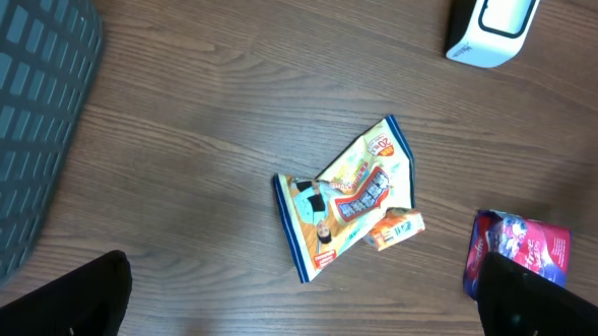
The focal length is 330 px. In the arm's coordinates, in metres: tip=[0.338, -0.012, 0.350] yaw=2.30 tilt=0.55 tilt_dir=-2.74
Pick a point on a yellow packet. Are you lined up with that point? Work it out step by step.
Yellow packet: at (332, 205)
Spot straight below the gripper: (246, 193)
Gap right in the image ≈ 0.107 m
Gap up in the image ≈ -0.012 m
Image right, in the arm's axes = (cos(yaw), sin(yaw)) = (cos(2.30), sin(2.30)) = (-0.666, 0.746)
Image up, in the arm's axes = (-sin(yaw), cos(yaw)) = (-0.746, -0.666)
Move = gap right × image right + gap up × image up = 0.107 × (-0.666, 0.746) + (-0.012) × (-0.746, -0.666) = (-0.062, 0.088) m
Target = tip + move = (0.338, -0.012) + (-0.062, 0.088) = (0.276, 0.076) m
Distance to move = √((-0.062)² + 0.088²) = 0.108 m
Lined up (within 0.02 m)? 0.108 ≥ 0.02, so no
